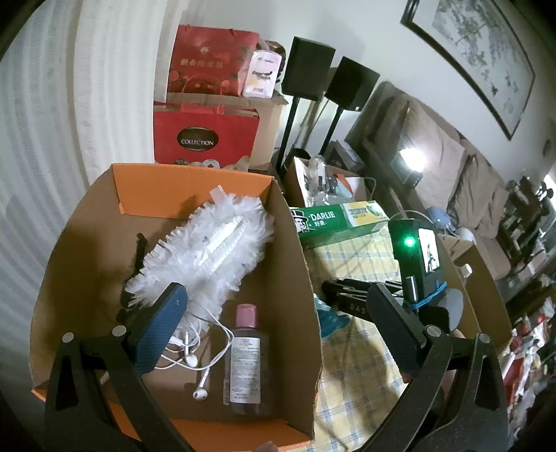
In camera coordinates, the spot at 286,231 has a depth of 24.4 centimeters.
From the viewpoint of this photo, the spot at 407,175 is 65.4 centimeters away.
The distance between the lens and the spot at 298,135 is 107.2 centimeters.
The depth of the spot at 238,315 is 21.0 centimeters.
Between the spot at 136,263 and the spot at 352,386, the object deeper in the scene is the spot at 136,263.
